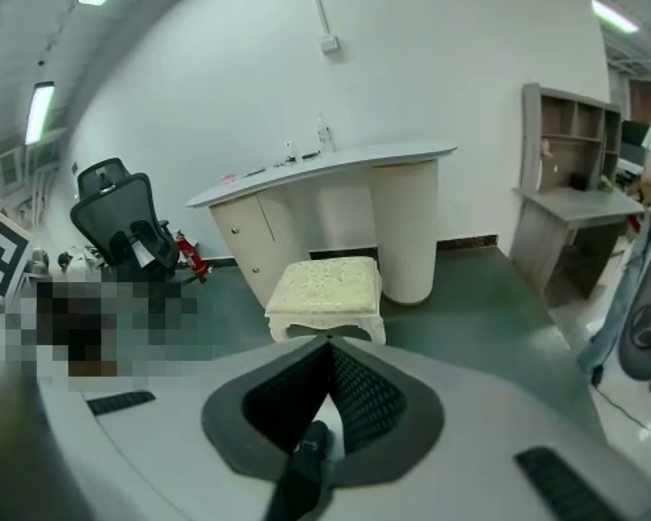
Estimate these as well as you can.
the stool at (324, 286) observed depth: 611 millimetres
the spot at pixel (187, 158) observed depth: 1128 millimetres
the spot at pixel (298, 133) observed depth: 944 millimetres
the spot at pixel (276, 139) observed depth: 982 millimetres
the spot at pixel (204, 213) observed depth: 1379 millimetres
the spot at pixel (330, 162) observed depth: 652 millimetres
